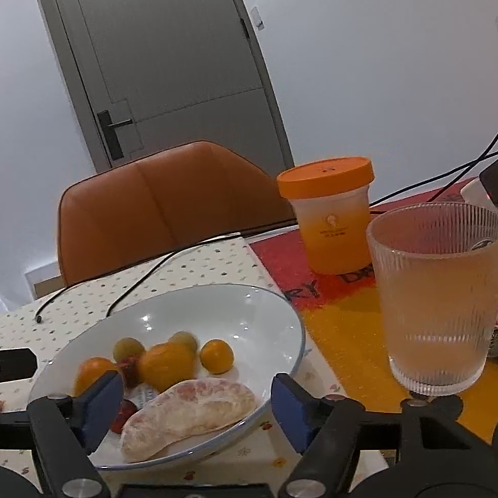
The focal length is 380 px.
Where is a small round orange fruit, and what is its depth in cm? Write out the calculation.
Location: (216, 355)
Endpoints: (204, 344), (230, 370)
Size in pixels = √((230 − 204)² + (370 − 344)²) = 37 px
Physical size ≈ 2.6 cm
Distance = focal length × physical size ÷ size in pixels = 380 × 2.6 ÷ 37 = 26.7 cm
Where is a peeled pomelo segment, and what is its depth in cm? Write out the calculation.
Location: (190, 418)
Endpoints: (120, 439), (248, 387)
Size in pixels = √((248 − 120)² + (439 − 387)²) = 138 px
Physical size ≈ 8.6 cm
Distance = focal length × physical size ÷ size in pixels = 380 × 8.6 ÷ 138 = 23.7 cm
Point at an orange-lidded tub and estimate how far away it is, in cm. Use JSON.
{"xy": [330, 217], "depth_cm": 35.2}
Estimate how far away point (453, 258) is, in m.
0.149
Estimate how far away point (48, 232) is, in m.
1.736
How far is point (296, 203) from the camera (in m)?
0.370
